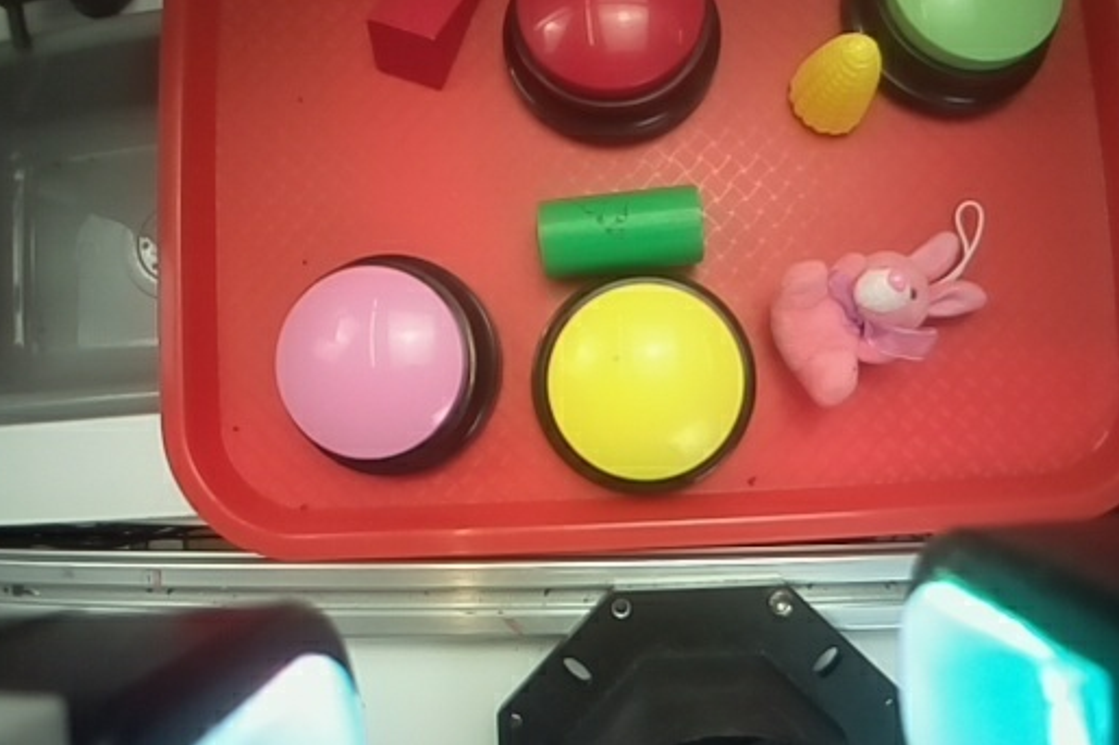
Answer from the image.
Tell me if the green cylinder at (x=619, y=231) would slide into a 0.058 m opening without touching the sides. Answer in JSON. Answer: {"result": true}
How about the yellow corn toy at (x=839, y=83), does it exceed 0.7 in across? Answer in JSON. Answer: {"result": true}
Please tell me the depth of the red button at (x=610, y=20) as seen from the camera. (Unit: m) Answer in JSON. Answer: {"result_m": 0.269}
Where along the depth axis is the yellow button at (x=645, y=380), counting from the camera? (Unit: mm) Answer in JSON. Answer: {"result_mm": 266}
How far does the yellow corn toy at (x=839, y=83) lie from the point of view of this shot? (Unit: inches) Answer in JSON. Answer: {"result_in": 10.8}
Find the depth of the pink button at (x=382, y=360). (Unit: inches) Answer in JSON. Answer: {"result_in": 10.5}
